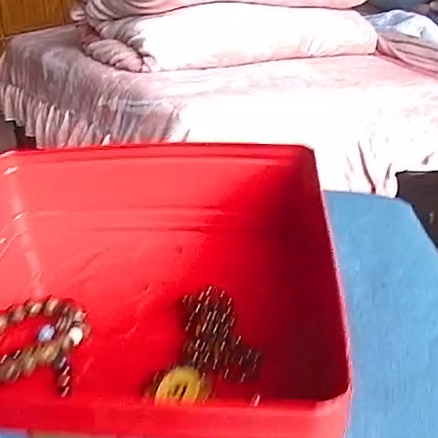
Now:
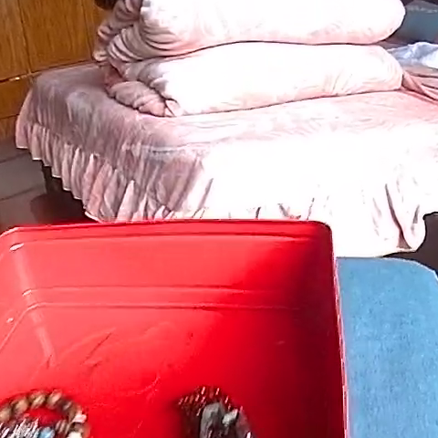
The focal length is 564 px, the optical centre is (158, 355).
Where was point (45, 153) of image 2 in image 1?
[18, 113]
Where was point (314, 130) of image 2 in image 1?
[289, 88]
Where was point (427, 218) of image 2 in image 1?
[399, 176]
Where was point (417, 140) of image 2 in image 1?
[390, 101]
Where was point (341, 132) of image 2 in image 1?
[316, 90]
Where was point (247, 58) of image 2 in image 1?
[225, 18]
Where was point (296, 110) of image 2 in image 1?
[271, 69]
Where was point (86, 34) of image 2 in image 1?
out of view
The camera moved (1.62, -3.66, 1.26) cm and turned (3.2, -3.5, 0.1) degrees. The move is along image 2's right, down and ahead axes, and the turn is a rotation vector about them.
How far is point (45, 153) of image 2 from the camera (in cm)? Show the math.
In image 1: (18, 113)
Lens distortion: too large to triangulate
Estimated depth ≈ 189.9 cm
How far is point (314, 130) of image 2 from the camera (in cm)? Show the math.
In image 1: (289, 88)
Lens distortion: too large to triangulate
Estimated depth ≈ 95.6 cm
